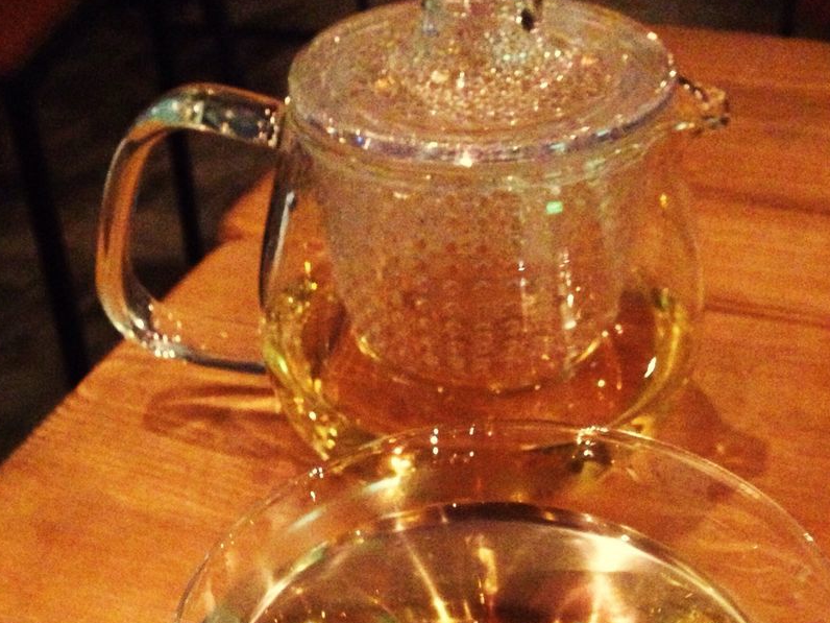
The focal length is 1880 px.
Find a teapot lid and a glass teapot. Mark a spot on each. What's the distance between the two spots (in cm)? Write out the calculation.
Teapot lid: pixel (482, 71), depth ≈ 39.4 cm
Glass teapot: pixel (455, 213), depth ≈ 38.8 cm
Gap in the image plane ≈ 3.1 cm
Depth gap = 39.4 − 38.8 = 0.6 cm
Total distance = √(gap in the image plane² + depth gap²) = √(3.1² + 0.6²) = 3.2 cm
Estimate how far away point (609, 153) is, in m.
0.385
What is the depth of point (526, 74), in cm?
39.6
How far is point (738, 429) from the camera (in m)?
0.440
